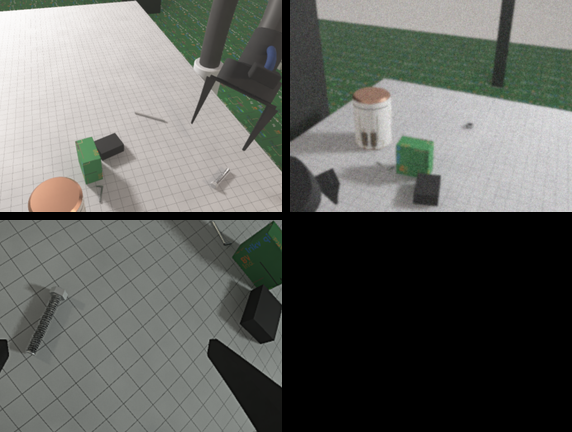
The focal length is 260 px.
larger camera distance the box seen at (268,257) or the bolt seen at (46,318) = The box
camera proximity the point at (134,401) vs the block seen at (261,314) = The point at (134,401)
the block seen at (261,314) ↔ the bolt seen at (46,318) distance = 22.0 centimetres
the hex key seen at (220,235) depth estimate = 30.2 centimetres
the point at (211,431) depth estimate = 23.6 centimetres
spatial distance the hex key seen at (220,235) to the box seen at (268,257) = 6.7 centimetres
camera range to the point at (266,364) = 28.7 centimetres
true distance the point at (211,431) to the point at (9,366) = 19.0 centimetres
